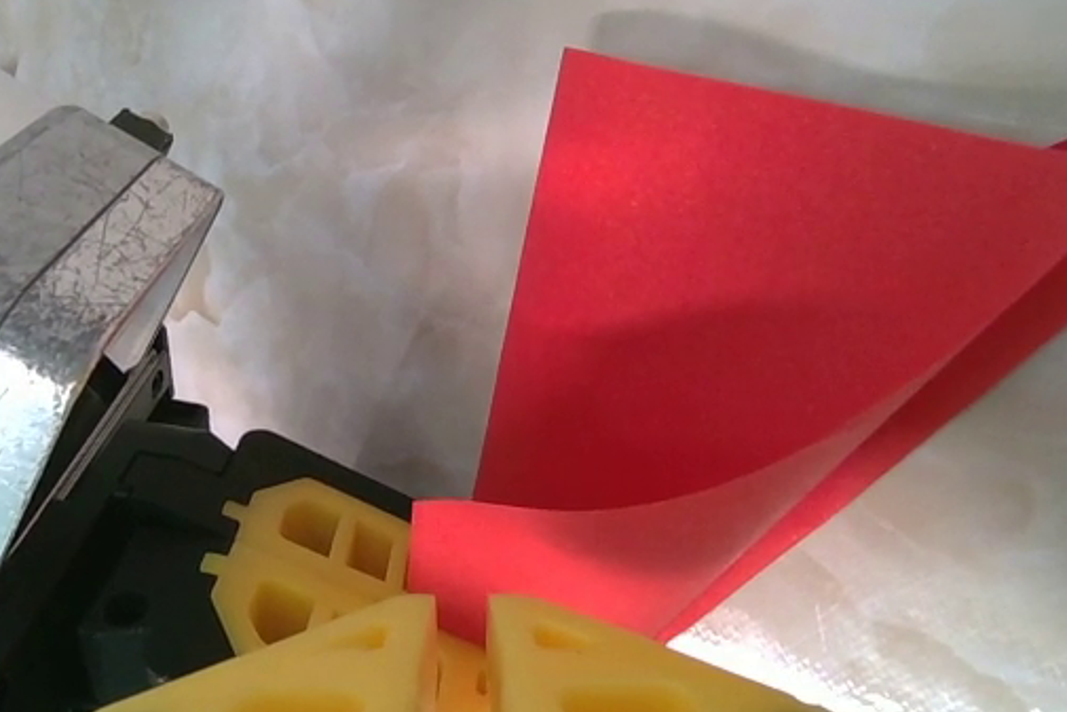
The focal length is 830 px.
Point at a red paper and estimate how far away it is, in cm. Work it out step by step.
Location: (770, 288)
Opposite edges: (750, 576), (810, 102)
Size in pixels = sqrt((810 - 750)^2 + (576 - 102)^2) = 478 px
Physical size: about 6.9 cm
Depth = focal length * physical size / size in pixels = 830 * 6.9 / 478 = 12.0 cm
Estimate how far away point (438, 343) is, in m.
0.172
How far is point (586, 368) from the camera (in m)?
0.141
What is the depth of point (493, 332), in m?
0.161
